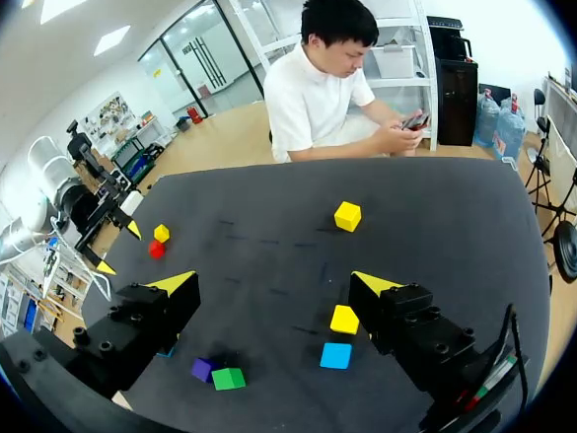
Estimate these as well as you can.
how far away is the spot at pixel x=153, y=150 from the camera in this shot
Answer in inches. Close to 145.1 in.
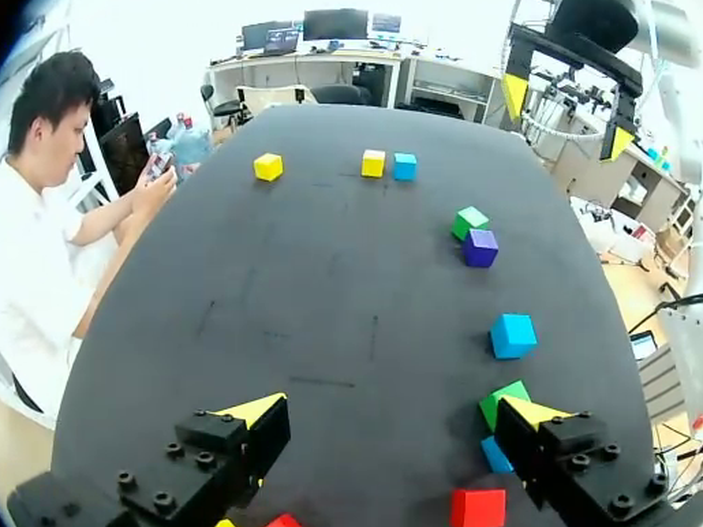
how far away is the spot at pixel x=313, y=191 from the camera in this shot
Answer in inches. Close to 15.4 in.
